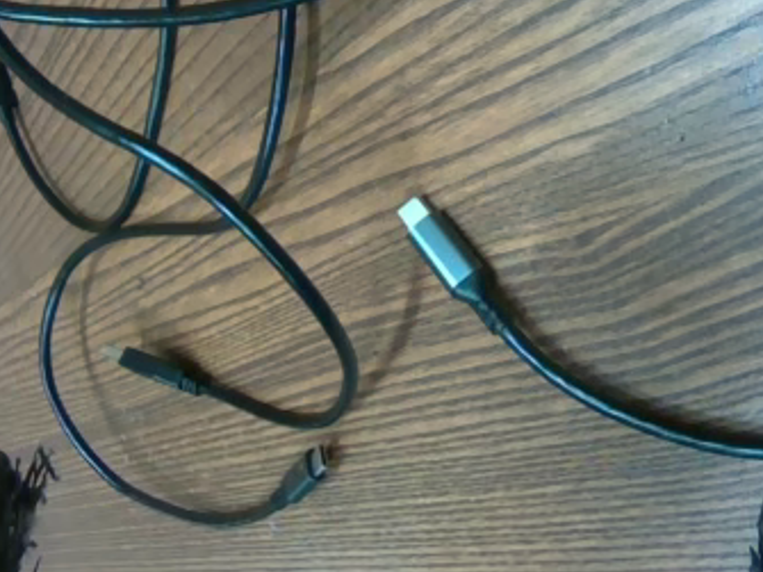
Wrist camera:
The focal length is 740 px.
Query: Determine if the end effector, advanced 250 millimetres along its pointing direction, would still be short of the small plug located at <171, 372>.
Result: No.
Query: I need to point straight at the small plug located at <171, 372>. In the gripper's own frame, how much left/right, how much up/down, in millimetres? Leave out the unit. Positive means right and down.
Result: [-92, 101]
